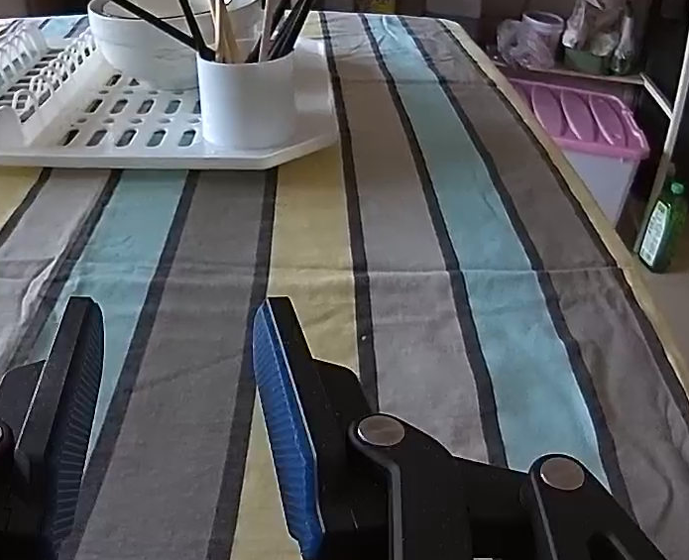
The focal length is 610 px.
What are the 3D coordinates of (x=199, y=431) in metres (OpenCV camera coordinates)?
(-0.054, 0.061, 0.234)

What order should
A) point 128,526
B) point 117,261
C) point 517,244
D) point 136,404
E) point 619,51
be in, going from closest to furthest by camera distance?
point 128,526 < point 136,404 < point 117,261 < point 517,244 < point 619,51

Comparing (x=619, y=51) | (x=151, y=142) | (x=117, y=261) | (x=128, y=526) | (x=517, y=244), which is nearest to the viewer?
(x=128, y=526)

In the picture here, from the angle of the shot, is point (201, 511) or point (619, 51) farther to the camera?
point (619, 51)

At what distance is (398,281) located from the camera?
320 millimetres

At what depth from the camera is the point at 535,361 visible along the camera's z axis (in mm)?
281

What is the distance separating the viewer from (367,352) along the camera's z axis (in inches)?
11.02

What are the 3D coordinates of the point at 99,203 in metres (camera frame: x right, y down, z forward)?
(-0.149, -0.045, 0.351)

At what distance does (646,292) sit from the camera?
32.4 centimetres

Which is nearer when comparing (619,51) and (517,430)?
(517,430)

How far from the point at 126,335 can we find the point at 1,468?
0.679 feet

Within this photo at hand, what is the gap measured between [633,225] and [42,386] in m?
1.71

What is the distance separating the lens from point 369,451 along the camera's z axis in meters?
0.08

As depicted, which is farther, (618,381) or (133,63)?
(133,63)

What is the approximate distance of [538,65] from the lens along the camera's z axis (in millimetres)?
1561

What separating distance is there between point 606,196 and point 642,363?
1.29 m

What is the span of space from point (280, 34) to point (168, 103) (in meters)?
0.13

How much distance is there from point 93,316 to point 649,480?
231 mm

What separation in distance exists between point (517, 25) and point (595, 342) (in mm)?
1505

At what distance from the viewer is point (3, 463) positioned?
0.07 meters

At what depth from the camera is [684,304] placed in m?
1.43

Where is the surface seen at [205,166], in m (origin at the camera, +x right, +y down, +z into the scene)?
(-0.087, -0.072, 0.374)

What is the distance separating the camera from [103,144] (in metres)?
0.40
